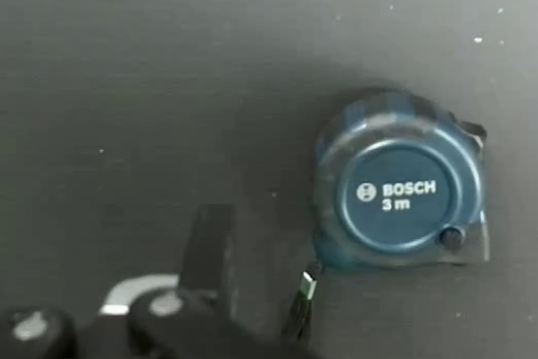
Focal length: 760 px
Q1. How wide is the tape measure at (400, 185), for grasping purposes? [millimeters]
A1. It measures about 56 millimeters.

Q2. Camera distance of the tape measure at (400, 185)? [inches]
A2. 10.1 inches or so.

